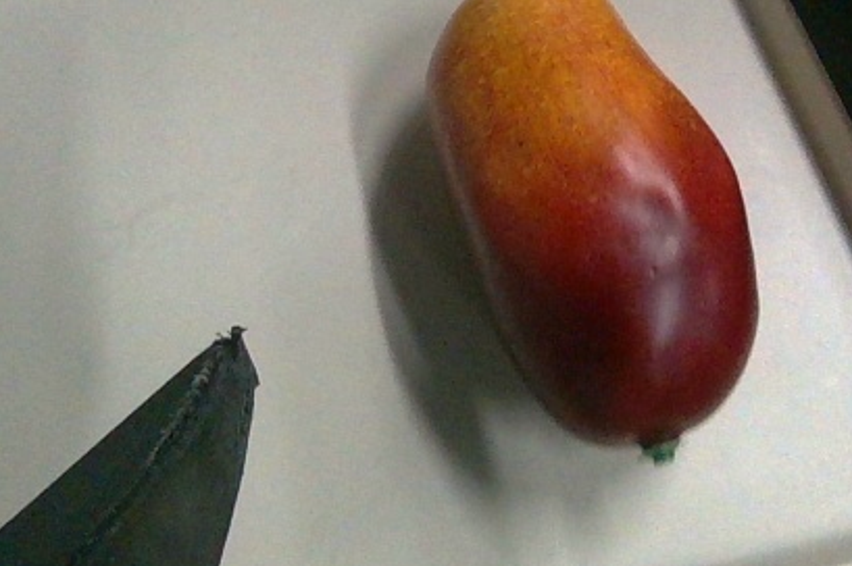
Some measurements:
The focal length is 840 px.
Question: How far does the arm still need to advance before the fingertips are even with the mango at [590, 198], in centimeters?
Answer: Still 6.1 centimetres.

